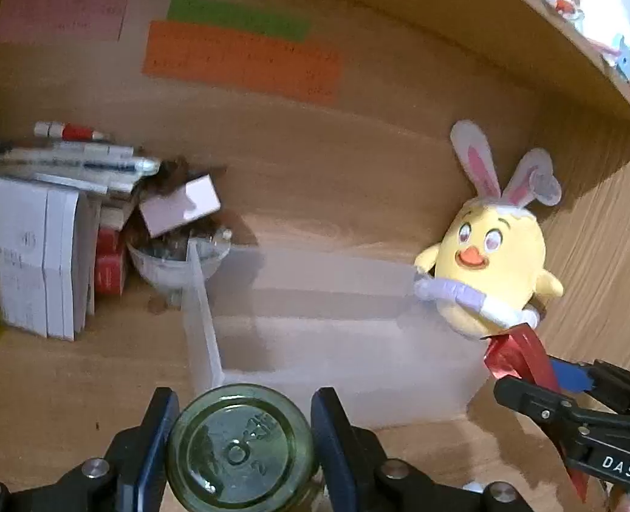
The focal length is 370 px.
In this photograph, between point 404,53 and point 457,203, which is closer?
point 404,53

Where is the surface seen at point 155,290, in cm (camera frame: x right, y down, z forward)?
(-15.9, 3.2, 34.8)

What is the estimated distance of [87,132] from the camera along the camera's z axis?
12.34 inches

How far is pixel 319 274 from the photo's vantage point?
37.0 centimetres

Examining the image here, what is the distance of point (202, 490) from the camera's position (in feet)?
0.250

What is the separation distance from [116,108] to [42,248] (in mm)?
187

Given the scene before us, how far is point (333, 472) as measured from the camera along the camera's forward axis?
79 millimetres

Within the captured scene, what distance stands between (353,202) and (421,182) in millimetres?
101

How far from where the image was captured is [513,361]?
19.6cm

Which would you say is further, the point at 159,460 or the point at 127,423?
the point at 127,423

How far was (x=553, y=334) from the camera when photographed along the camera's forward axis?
42.5 centimetres

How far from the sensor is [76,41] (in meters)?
0.278

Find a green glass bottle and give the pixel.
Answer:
(240, 453)

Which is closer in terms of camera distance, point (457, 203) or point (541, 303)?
point (541, 303)

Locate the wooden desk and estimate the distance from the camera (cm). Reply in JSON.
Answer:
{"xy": [15, 416], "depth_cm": 17.5}

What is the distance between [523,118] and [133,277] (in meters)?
0.574

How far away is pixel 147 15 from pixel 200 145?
15.8cm

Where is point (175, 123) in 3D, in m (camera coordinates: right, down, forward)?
(-0.141, -0.144, 0.358)

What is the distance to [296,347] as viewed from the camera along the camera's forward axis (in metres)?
0.345
